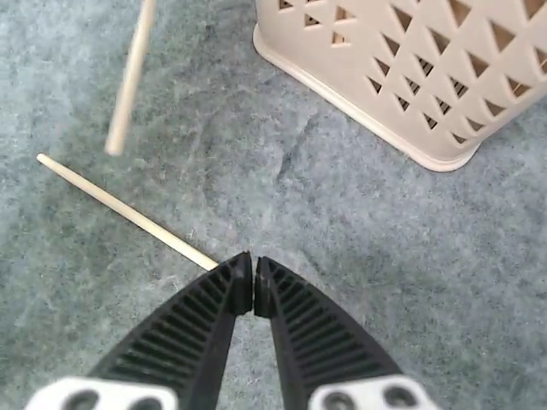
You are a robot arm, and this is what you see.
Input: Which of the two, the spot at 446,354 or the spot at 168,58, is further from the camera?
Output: It's the spot at 168,58.
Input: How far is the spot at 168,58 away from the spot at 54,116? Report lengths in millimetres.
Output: Roughly 75 mm.
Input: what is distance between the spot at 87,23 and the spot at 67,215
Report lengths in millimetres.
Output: That's roughly 122 mm.
